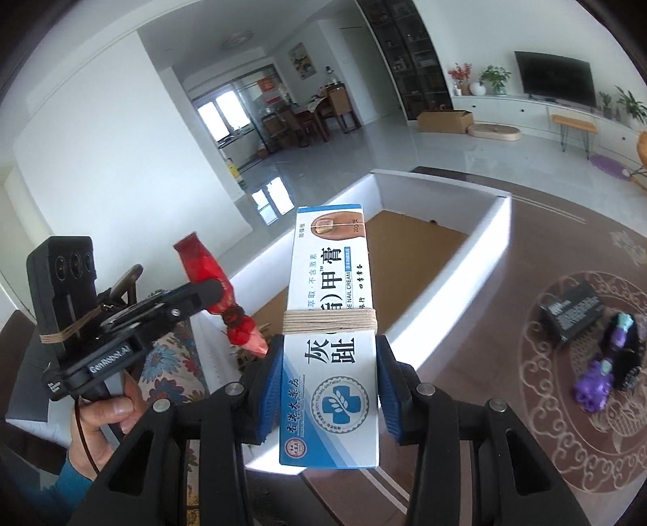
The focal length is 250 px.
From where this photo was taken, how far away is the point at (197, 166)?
Close to 1.61 m.

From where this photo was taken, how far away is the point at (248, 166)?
Close to 4.65 m.

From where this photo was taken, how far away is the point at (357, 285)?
Close to 0.13 m.

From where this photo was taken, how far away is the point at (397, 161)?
Close to 2.17 m.

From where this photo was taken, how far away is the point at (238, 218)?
Close to 2.02 m.

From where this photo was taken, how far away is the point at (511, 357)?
Close to 0.24 m.

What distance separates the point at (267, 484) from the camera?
Roughly 0.25 m.

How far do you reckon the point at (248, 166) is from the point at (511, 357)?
About 5.38 m, straight-line.

